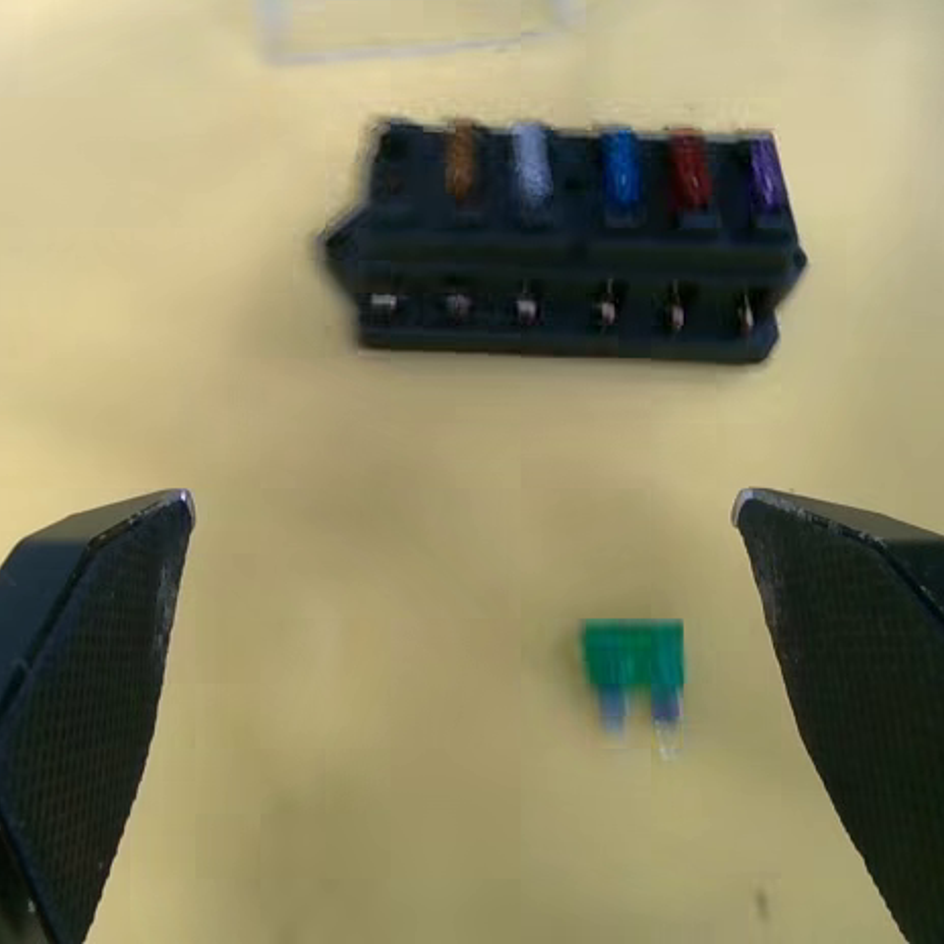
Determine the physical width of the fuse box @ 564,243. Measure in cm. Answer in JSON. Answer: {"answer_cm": 4.8}
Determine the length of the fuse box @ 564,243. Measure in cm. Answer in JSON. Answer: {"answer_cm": 10.3}
